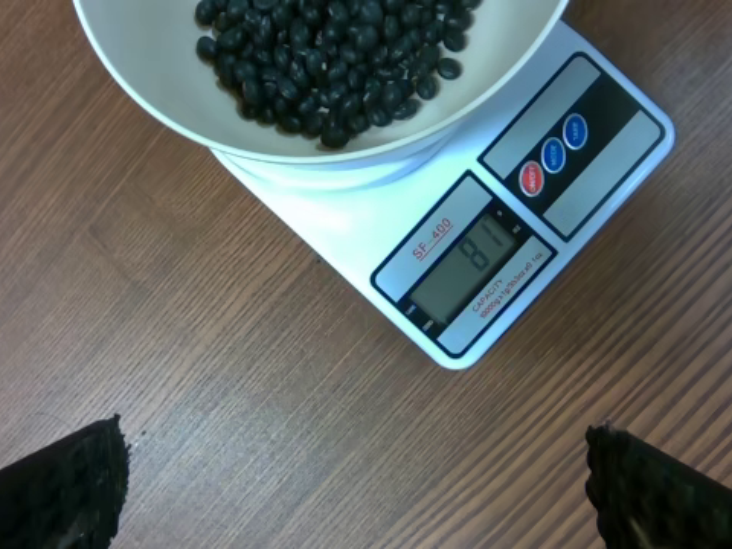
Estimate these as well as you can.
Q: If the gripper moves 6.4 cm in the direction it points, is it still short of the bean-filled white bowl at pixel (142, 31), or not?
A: Yes
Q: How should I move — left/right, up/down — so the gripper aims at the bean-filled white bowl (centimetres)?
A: 8 cm to the left, 7 cm up
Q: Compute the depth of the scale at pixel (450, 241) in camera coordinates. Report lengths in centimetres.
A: 22 cm
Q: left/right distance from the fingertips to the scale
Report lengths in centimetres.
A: 4 cm to the right
